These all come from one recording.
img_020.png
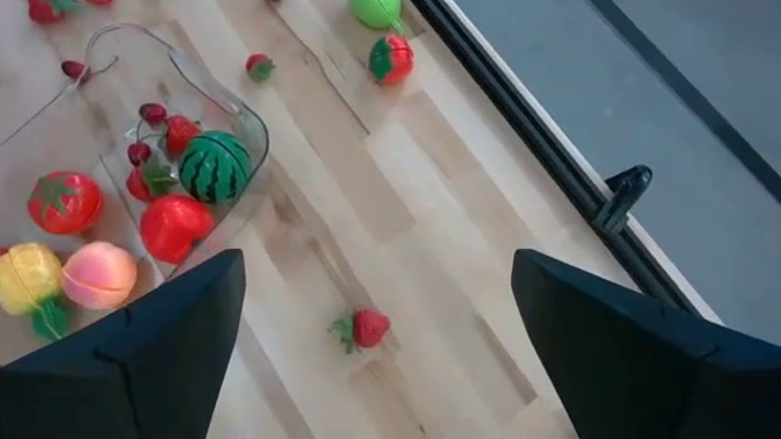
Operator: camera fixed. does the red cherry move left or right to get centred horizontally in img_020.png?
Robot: right
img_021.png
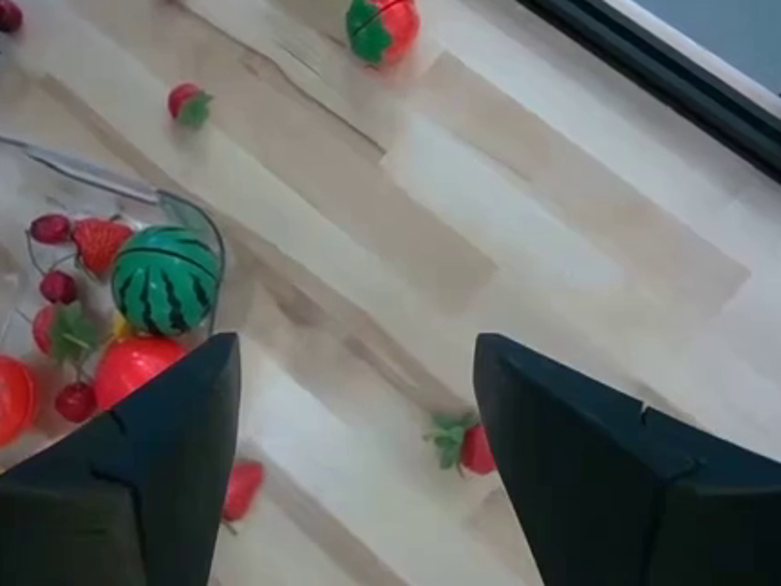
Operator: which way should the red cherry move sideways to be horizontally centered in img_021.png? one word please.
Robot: right
